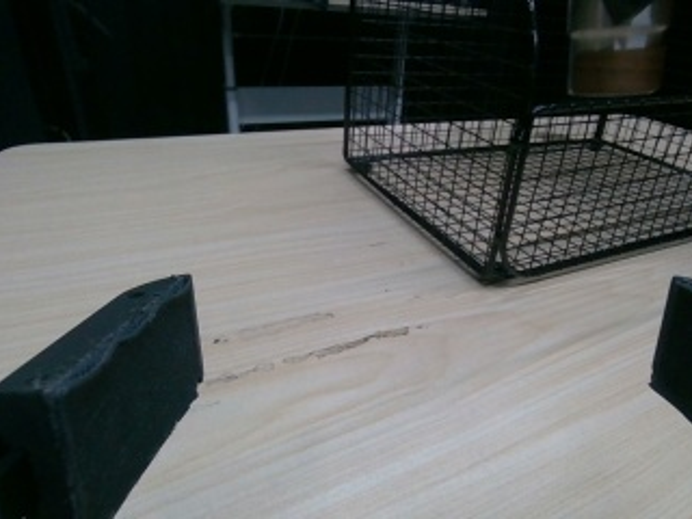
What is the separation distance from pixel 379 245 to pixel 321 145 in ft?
0.680

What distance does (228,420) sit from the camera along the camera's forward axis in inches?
6.95

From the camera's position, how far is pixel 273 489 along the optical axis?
0.501ft

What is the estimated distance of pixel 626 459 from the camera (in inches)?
6.37

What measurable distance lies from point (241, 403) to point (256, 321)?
0.168ft

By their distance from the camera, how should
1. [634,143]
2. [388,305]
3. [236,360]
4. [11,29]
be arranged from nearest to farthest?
[236,360], [388,305], [634,143], [11,29]

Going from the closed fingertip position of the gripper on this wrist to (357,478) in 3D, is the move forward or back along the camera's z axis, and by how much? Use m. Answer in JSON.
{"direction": "forward", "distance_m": 0.044}

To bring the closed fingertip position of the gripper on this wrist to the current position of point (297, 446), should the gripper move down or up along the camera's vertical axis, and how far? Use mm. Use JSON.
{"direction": "down", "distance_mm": 59}

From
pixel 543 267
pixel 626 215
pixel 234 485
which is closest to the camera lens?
pixel 234 485

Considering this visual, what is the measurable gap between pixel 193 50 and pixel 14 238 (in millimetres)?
1309

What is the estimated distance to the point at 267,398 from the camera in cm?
18.6

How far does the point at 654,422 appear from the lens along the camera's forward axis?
0.580 feet

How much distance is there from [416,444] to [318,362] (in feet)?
0.185

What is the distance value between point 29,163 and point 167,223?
177mm

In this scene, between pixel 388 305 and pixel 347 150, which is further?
pixel 347 150

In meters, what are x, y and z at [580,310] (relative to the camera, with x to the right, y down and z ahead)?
(0.126, 0.027, 0.242)

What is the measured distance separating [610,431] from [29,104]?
1.425 metres

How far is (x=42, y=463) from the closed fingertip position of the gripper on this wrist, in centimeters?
7.9

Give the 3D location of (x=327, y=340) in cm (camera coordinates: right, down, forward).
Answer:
(-0.8, 3.7, 21.8)

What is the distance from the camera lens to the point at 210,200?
349 millimetres

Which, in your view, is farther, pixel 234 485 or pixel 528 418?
pixel 528 418

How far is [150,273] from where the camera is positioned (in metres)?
0.263

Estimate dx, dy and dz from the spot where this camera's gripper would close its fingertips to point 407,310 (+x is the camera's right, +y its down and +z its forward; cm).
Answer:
(1.3, 1.8, 12.6)

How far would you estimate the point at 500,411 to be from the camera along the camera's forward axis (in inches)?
7.14

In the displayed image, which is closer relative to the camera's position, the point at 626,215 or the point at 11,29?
the point at 626,215

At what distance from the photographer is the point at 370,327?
22.5 cm

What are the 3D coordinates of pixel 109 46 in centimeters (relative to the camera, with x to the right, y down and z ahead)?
(-64.4, -58.3, 133.5)
